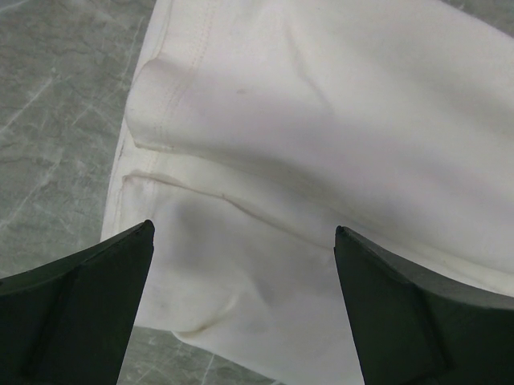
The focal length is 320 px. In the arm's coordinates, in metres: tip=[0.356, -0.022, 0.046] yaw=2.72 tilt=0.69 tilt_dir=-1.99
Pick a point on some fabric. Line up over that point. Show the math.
Fabric: pixel (286, 120)
Spot straight below the gripper: (246, 214)
Error right in the image ~ 0.022 m
Error up in the image ~ 0.054 m
Image right, in the arm's axes = (cos(yaw), sin(yaw)) = (cos(2.72), sin(2.72)) = (-0.912, 0.409)
Image up, in the arm's axes = (-sin(yaw), cos(yaw)) = (-0.409, -0.912)
Move = error right * image right + error up * image up = 0.022 * (-0.912, 0.409) + 0.054 * (-0.409, -0.912) = (-0.042, -0.040) m
Goal = tip + move = (0.356, -0.022) + (-0.042, -0.040) = (0.314, -0.062) m
Distance to move = sqrt((-0.042)**2 + (-0.040)**2) = 0.058 m
Already lined up (within 0.02 m)? 0.058 >= 0.02, so no
